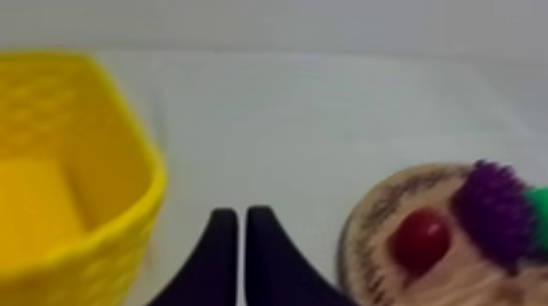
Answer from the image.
Okay, the surface at (382, 218) versus the surface at (166, 12): which one's closer to the camera?
Answer: Pretty sure it's the surface at (382, 218).
Okay, the surface at (428, 163) versus the surface at (14, 194): which one's closer to the camera?
Answer: Pretty sure it's the surface at (14, 194).
Okay, the surface at (30, 209) versus the surface at (221, 142): which one's closer to the camera?
Answer: Pretty sure it's the surface at (30, 209).
Depth reading at the surface at (108, 67)? Roughly is fine.
Answer: Estimated at 0.65 meters.
